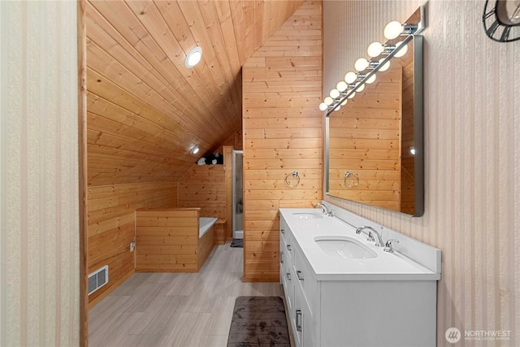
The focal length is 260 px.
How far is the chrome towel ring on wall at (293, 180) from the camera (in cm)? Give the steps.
Opposite edges: (293, 171), (293, 188)
Physical size ≈ 19.6 cm
Apparent size = 188 - 171 = 17 px
Distance from the camera = focal length × physical size / apparent size = 260 × 19.6 / 17 = 299.8 cm
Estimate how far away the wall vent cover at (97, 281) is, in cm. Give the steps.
Opposite edges: (107, 265), (88, 295)
Physical size ≈ 34.8 cm
Apparent size = √((107 - 88)² + (295 - 265)²) = 36 px
Distance from the camera = focal length × physical size / apparent size = 260 × 34.8 / 36 = 251.3 cm
